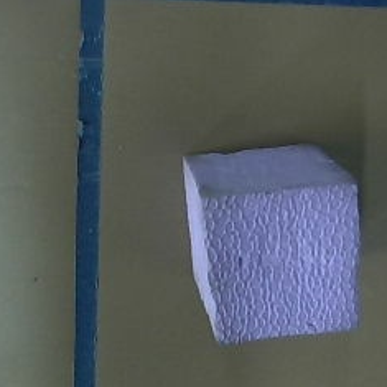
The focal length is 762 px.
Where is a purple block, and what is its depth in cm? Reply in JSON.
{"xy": [272, 242], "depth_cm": 27.8}
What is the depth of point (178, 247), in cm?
34.0
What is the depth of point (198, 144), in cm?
32.8
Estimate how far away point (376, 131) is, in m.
0.33
